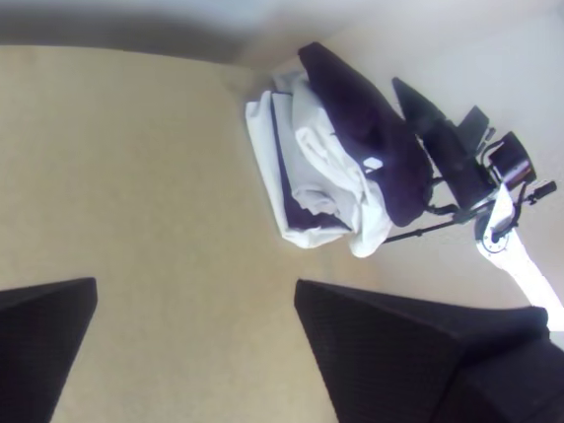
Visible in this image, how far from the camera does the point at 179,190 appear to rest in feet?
1.082

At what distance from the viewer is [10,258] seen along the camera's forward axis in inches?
6.99

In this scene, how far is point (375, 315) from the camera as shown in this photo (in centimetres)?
7.4

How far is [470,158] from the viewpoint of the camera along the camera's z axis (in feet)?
1.263

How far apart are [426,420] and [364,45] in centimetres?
104.1

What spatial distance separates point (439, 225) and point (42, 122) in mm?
1276

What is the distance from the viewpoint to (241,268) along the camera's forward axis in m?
0.376

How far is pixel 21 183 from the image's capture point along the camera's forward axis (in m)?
0.195

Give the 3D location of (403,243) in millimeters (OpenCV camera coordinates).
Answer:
(494, 124, 1302)

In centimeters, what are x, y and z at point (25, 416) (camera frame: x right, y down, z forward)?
(-5.4, 4.9, 5.0)

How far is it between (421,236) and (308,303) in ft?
4.195

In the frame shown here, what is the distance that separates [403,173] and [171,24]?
0.495 metres

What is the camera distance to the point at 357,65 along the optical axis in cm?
96.5

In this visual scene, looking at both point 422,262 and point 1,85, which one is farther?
point 422,262

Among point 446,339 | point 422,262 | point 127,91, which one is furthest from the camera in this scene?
point 422,262

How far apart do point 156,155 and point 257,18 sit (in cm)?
52.2

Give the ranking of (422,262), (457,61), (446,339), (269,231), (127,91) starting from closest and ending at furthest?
(446,339), (127,91), (269,231), (457,61), (422,262)

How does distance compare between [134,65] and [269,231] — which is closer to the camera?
[134,65]

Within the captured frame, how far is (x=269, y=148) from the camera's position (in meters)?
0.456

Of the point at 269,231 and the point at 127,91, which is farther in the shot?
the point at 269,231

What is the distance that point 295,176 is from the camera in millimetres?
433

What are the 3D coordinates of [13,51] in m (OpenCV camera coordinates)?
(-0.223, -0.143, 0.202)

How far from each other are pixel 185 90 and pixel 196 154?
0.086 m
